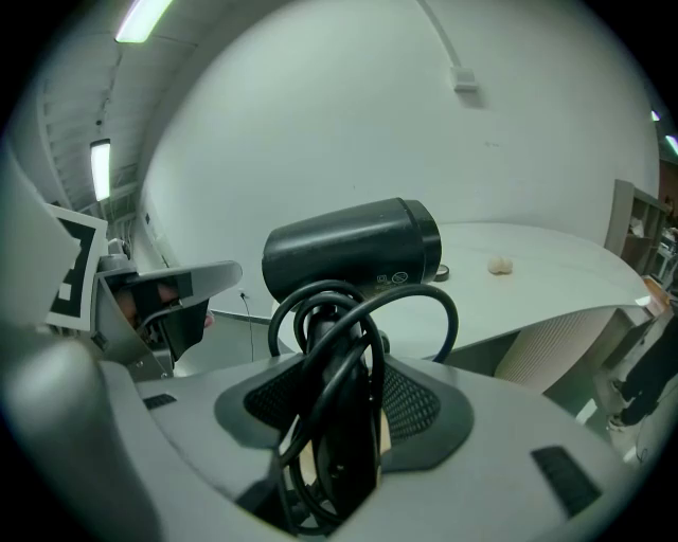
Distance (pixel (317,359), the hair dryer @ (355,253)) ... 7.4 centimeters
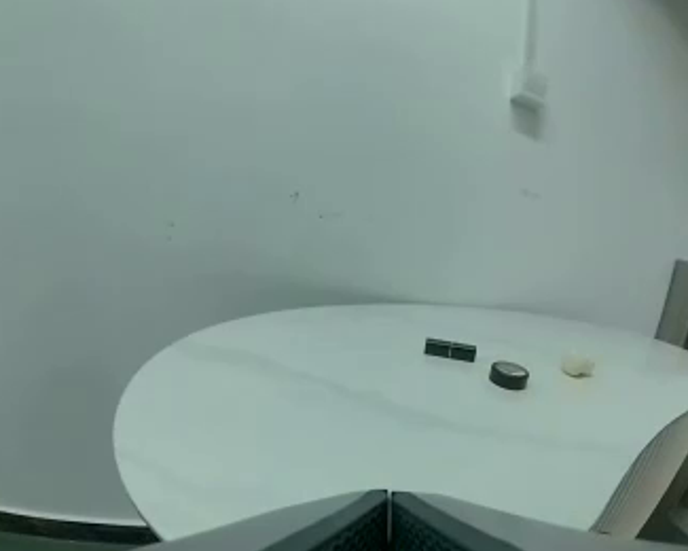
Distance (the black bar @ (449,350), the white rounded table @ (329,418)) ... 23.2 centimeters
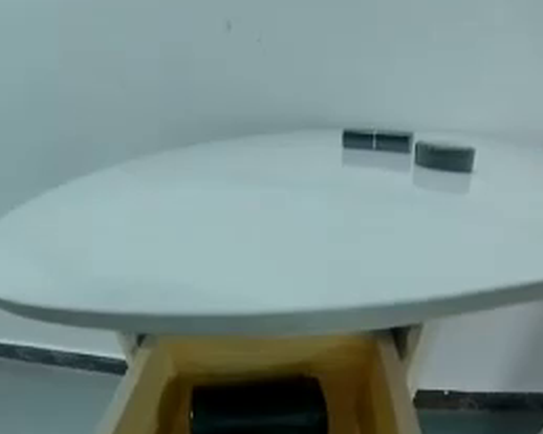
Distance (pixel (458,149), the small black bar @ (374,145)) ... 10.8 centimeters
